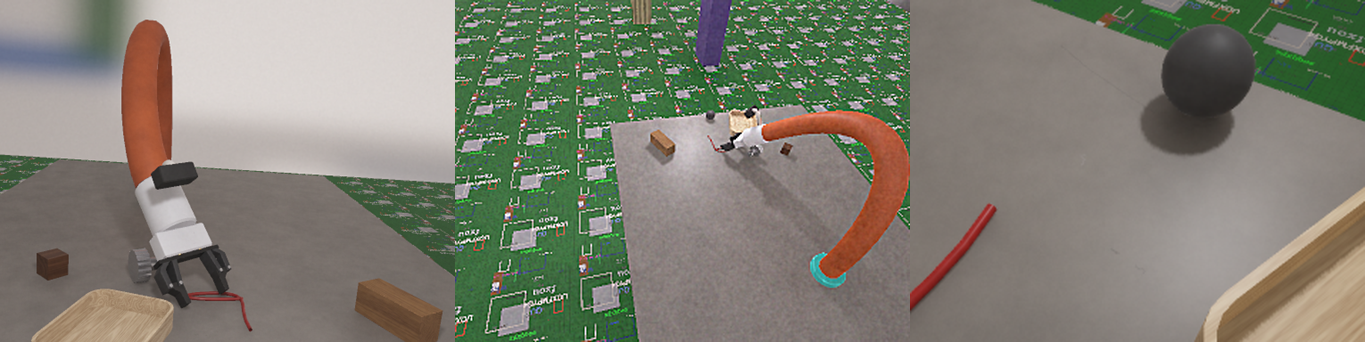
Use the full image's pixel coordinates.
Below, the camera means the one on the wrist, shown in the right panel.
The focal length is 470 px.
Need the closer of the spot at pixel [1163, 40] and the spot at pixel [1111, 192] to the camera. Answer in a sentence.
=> Between the spot at pixel [1163, 40] and the spot at pixel [1111, 192], the one more in the foreground is the spot at pixel [1111, 192].
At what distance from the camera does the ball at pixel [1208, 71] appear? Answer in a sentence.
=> The ball at pixel [1208, 71] appears at a camera distance of 20.8 centimetres.
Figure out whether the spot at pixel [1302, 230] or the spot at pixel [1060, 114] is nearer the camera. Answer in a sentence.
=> Measured from the camera, the closer of the spot at pixel [1060, 114] and the spot at pixel [1302, 230] is the spot at pixel [1302, 230].
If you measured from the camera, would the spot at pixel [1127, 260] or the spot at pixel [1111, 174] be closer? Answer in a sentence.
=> Of the spot at pixel [1127, 260] and the spot at pixel [1111, 174], the shallower in depth is the spot at pixel [1127, 260].
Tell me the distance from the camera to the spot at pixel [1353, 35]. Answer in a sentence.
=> The spot at pixel [1353, 35] sits 149.9 centimetres from the camera.
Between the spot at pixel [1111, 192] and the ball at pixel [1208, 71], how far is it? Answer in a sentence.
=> The ball at pixel [1208, 71] and the spot at pixel [1111, 192] sit about 6.3 centimetres from each other.
